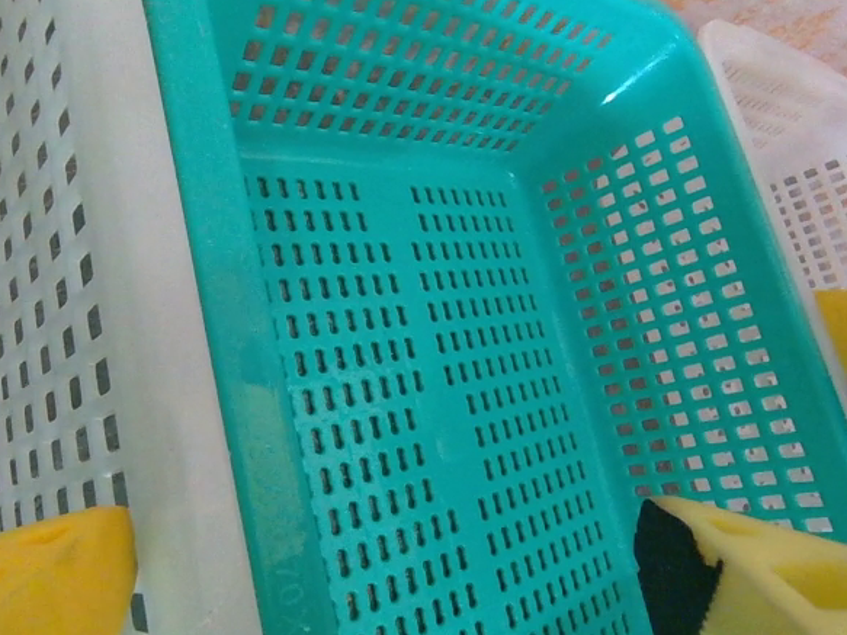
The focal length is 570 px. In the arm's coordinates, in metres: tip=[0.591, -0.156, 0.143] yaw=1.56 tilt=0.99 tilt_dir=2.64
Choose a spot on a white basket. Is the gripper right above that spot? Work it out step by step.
White basket: pixel (73, 395)
Spot straight below the gripper: (184, 537)
Offset right in the image ≈ -0.046 m
Offset up in the image ≈ 0.025 m
Image right, in the arm's axes = (cos(yaw), sin(yaw)) = (cos(1.56), sin(1.56)) = (0.011, 1.000)
Image up, in the arm's axes = (-sin(yaw), cos(yaw)) = (-1.000, 0.011)
Move = offset right · image right + offset up · image up = -0.046 · (0.011, 1.000) + 0.025 · (-1.000, 0.011) = (-0.026, -0.046) m
New position = tip + move = (0.591, -0.156) + (-0.026, -0.046) = (0.565, -0.202) m
Length of the move = √((-0.026)² + (-0.046)²) = 0.053 m
Lined up (within 0.02 m)? 0.053 ≥ 0.02, so no
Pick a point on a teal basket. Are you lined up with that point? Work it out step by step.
Teal basket: pixel (504, 314)
Spot straight below the gripper: (184, 537)
Offset right in the image ≈ 0.149 m
Offset up in the image ≈ 0.109 m
Image right, in the arm's axes = (cos(yaw), sin(yaw)) = (cos(1.56), sin(1.56)) = (0.011, 1.000)
Image up, in the arm's axes = (-sin(yaw), cos(yaw)) = (-1.000, 0.011)
Move = offset right · image right + offset up · image up = 0.149 · (0.011, 1.000) + 0.109 · (-1.000, 0.011) = (-0.107, 0.150) m
New position = tip + move = (0.591, -0.156) + (-0.107, 0.150) = (0.484, -0.006) m
Length of the move = √((-0.107)² + 0.150²) = 0.184 m
Lined up (within 0.02 m)? 0.184 ≥ 0.02, so no
